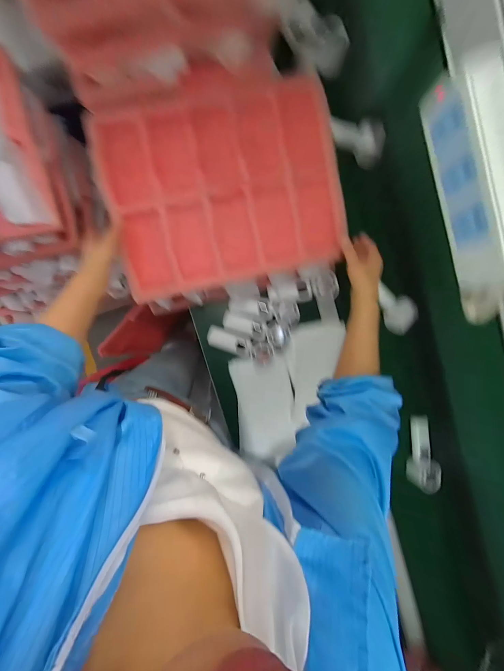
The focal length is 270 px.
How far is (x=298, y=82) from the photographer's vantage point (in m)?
0.47

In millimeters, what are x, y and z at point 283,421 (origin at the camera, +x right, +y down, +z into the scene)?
(79, 215, 663)

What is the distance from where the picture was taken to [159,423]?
0.817 feet

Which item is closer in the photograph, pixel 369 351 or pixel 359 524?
pixel 359 524

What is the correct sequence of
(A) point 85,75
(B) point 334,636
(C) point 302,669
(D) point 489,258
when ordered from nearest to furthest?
(C) point 302,669, (B) point 334,636, (D) point 489,258, (A) point 85,75

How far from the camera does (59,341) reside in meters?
0.37

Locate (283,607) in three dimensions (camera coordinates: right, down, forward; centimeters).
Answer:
(2.2, 19.0, 18.5)

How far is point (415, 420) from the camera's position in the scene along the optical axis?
68.4 centimetres

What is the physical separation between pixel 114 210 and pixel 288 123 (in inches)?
14.03

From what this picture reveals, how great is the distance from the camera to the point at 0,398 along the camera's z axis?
0.670ft

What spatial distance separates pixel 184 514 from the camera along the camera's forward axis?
20.3 centimetres

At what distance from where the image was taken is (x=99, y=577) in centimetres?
12.6

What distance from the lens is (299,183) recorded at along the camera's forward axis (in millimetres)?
506

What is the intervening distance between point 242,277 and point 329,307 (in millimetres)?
238

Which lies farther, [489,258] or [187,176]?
[187,176]

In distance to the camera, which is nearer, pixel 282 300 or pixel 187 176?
pixel 187 176

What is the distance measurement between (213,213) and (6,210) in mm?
376

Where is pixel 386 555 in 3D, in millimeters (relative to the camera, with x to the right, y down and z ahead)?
(132, 216, 260)

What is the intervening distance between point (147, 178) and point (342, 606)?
0.62 metres

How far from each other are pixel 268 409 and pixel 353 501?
41.2 cm

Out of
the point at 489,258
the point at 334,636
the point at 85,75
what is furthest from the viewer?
the point at 85,75

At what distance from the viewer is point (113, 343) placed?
3.150ft

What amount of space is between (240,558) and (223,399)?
45.0cm
